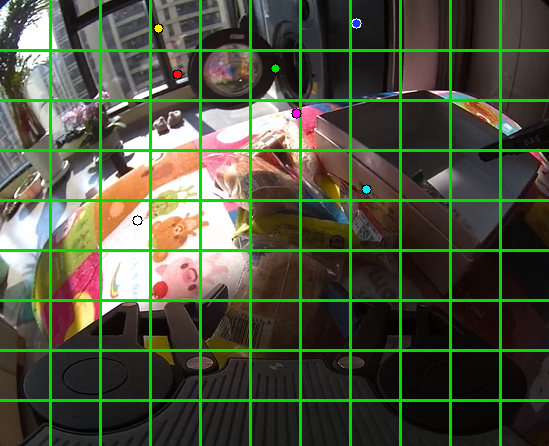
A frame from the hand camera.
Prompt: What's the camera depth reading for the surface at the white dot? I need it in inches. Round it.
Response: 12 inches

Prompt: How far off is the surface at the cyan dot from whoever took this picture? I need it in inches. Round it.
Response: 9 inches

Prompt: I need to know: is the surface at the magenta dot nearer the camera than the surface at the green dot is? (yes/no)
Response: Yes

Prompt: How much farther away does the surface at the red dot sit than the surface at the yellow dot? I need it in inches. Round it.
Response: 17 inches

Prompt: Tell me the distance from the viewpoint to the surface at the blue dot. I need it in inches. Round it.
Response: 24 inches

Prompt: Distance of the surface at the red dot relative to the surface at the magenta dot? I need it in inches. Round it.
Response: 83 inches

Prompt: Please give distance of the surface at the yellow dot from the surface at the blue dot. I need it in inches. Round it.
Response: 69 inches

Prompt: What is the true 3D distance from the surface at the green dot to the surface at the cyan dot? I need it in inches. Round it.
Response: 55 inches

